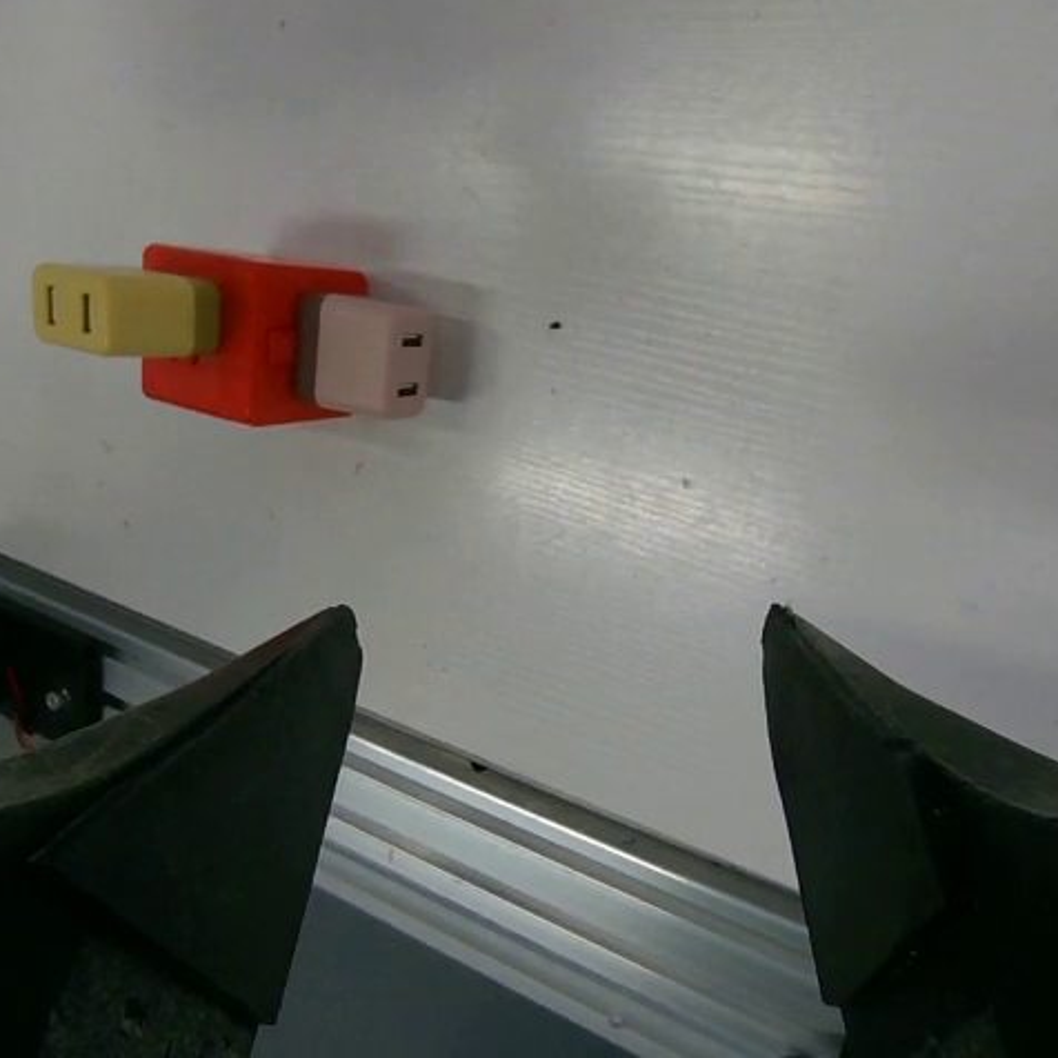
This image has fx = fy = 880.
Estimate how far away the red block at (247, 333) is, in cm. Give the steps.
Real span ≈ 5.7 cm
Opposite edges: (235, 418), (258, 259)
Span in pixels = √((258 - 235)² + (418 - 259)²) = 161 px
Depth = focal length · real span / span in pixels = 880 · 5.7 / 161 = 31.2 cm
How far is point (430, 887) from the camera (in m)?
0.392
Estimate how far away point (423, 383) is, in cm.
32.5
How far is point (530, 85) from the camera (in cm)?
30.4
